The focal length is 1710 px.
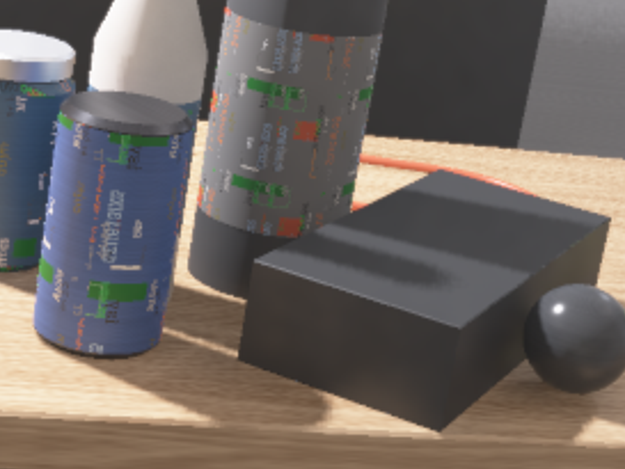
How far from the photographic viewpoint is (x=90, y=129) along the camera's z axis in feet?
2.635

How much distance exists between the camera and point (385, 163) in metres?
1.256

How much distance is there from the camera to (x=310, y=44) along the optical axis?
0.906 m

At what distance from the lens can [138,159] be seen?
2.645ft

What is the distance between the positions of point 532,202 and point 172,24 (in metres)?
0.275

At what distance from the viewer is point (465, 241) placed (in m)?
0.937

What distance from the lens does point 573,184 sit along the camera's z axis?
1299 mm

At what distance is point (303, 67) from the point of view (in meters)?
0.910

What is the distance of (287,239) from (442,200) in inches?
4.43

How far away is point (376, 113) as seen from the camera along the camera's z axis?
5.530 ft

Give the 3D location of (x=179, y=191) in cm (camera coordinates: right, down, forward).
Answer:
(-6.5, -2.1, 83.4)

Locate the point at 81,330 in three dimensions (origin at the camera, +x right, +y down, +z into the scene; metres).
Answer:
(-0.113, 0.047, 0.832)

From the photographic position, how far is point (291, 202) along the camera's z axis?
3.067 feet

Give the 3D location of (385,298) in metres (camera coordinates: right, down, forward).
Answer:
(0.035, 0.031, 0.830)
